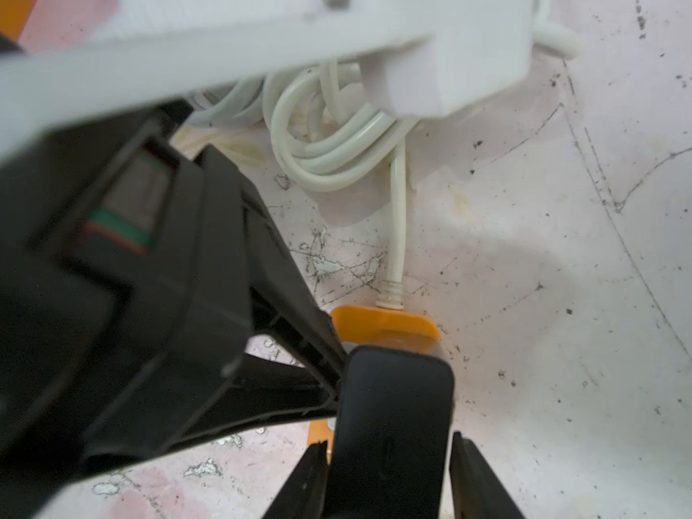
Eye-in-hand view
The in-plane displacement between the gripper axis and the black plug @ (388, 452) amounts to 0.0 cm to the right and 1.4 cm up.
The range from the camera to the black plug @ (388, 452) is 8.2 cm.
